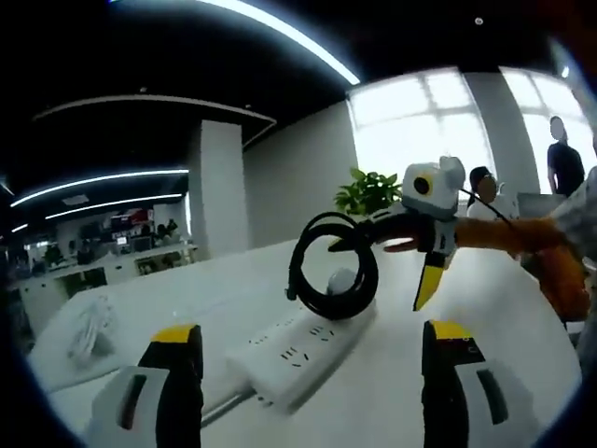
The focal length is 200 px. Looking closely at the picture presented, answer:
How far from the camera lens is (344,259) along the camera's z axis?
0.61 meters

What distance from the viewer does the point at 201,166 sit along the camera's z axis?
254.0cm

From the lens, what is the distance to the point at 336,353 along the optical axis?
0.558ft

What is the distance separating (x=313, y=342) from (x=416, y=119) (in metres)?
2.55

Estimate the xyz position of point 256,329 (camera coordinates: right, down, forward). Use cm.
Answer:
(-7.6, 13.8, 26.2)

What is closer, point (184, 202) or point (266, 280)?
point (266, 280)

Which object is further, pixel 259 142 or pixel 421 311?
pixel 259 142

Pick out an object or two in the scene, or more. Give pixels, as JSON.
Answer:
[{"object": "white desk", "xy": [522, 373]}]

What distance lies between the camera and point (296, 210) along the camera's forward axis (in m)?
3.17

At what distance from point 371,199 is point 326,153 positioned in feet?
6.72

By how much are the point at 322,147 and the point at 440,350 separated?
116.40 inches

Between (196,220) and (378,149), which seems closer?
(378,149)

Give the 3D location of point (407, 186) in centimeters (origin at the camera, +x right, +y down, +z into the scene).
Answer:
(12.6, -6.2, 22.4)

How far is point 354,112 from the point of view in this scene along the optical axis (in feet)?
7.53

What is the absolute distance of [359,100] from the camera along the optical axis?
2201 millimetres

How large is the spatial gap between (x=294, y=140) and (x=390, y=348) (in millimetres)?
3304

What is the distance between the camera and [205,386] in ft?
0.45

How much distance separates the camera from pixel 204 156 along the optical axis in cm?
255.6
